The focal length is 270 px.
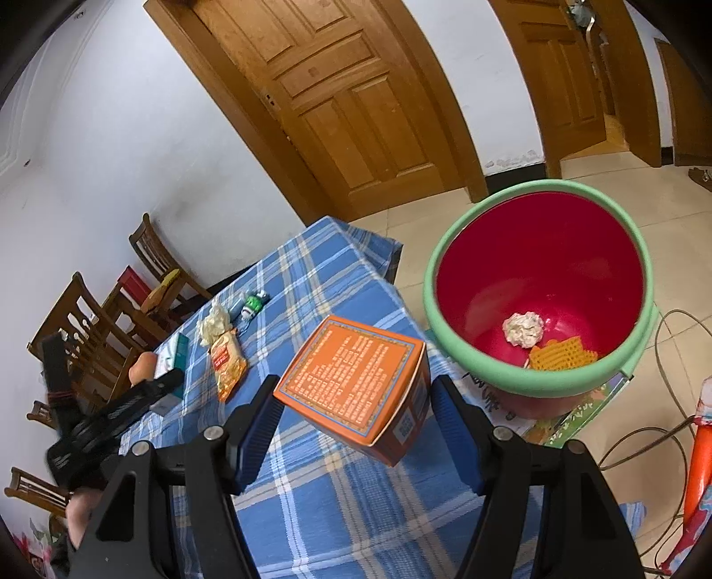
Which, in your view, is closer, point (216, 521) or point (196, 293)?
point (216, 521)

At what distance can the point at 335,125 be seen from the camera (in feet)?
4.001

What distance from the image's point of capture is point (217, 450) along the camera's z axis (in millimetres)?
66

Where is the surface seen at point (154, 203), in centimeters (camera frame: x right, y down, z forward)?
(-136.4, -71.9, 136.9)

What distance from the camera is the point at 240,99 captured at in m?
0.968

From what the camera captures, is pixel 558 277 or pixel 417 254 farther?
pixel 417 254

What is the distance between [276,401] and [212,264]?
198.1 centimetres

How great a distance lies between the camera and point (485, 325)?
0.398 m

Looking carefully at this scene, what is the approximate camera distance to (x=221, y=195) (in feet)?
4.421

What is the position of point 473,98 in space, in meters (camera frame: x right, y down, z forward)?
(0.500, -0.902, 0.828)

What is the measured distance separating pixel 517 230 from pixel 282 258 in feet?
1.171

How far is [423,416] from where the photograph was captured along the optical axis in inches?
4.41

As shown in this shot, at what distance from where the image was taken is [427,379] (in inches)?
4.16

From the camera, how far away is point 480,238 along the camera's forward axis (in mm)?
310

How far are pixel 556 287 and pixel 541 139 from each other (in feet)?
3.584

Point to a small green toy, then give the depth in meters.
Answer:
(253,304), 0.345 meters

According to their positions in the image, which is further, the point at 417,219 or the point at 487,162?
the point at 417,219

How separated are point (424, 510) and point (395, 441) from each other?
0.071 meters
